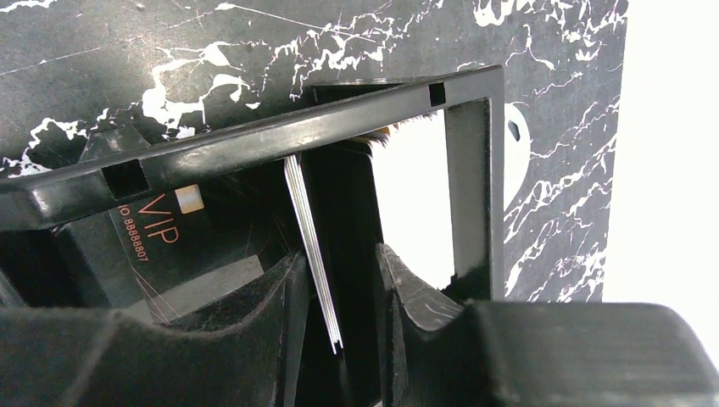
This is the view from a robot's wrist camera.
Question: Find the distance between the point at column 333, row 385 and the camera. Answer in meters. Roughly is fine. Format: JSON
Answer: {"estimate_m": 0.16}

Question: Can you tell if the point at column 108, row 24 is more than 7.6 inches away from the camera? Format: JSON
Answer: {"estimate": false}

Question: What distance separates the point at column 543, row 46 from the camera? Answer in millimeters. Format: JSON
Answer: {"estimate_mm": 267}

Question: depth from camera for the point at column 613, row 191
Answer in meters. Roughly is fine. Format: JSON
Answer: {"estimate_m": 0.40}

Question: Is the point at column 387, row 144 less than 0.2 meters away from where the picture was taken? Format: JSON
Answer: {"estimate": true}

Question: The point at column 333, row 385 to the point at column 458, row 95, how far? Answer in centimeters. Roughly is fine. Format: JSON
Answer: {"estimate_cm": 13}

